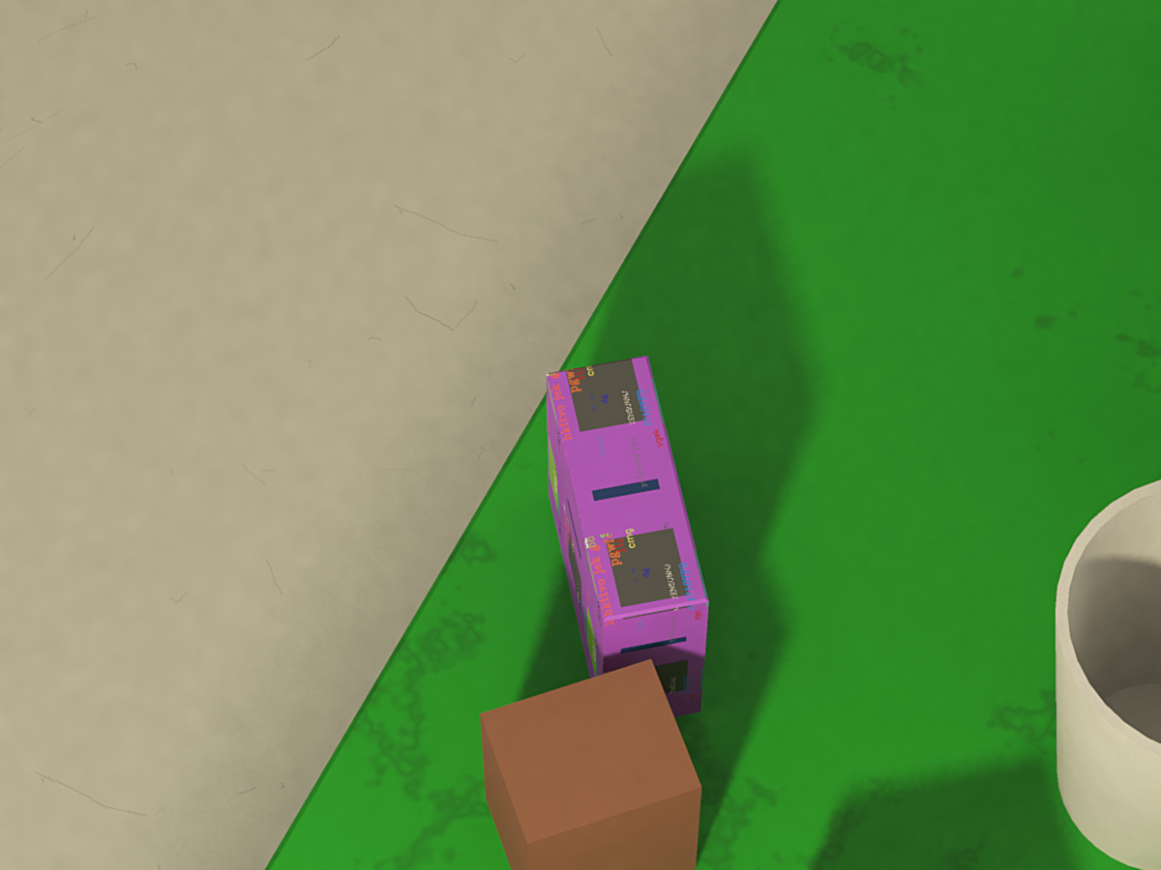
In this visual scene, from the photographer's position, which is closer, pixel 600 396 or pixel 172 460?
pixel 600 396

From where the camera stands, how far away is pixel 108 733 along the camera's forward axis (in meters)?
1.771

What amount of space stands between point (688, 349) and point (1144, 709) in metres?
0.175

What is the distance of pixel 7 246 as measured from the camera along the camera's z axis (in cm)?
191.0

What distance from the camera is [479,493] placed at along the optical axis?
1837 millimetres

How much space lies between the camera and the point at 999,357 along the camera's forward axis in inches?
40.94

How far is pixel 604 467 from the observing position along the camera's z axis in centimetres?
93.8

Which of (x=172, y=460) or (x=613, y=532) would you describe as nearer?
(x=613, y=532)

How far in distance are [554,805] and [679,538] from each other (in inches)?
3.14

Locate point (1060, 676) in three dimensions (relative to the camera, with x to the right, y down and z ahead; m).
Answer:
(0.125, 0.063, 0.899)

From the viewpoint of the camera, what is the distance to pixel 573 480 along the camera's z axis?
93.7cm

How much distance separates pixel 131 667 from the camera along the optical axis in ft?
5.869

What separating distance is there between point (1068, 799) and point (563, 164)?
101.7 cm

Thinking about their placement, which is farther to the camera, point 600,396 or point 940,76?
point 940,76

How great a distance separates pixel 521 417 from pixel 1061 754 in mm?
934

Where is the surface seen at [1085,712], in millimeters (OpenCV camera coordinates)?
(129, 71, 885)

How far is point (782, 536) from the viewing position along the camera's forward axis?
1.011 m

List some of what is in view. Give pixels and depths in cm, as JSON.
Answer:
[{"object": "box", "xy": [625, 527], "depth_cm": 93.0}]
